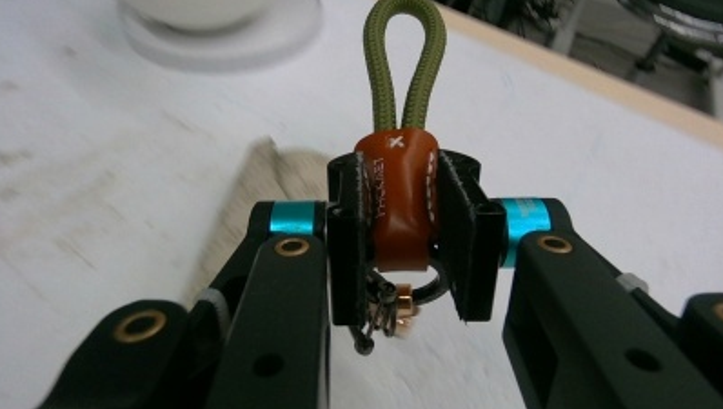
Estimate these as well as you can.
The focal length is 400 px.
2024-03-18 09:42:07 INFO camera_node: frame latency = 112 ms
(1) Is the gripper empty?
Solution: No, it is holding something.
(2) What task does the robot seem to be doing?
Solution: Picking up or holding a keychain
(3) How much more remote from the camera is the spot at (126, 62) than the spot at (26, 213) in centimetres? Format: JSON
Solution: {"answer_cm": 9.0}
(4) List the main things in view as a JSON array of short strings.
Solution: ["keychain with a green cord loop and brown leather", "black gripper jaws", "white tabletop", "beige cloth-like item", "white round object"]
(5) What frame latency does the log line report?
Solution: 112 ms
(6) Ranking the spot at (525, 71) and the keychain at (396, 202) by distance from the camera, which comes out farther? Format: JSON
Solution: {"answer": "spot at (525, 71)"}
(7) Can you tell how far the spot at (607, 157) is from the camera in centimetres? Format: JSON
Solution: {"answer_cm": 27.5}
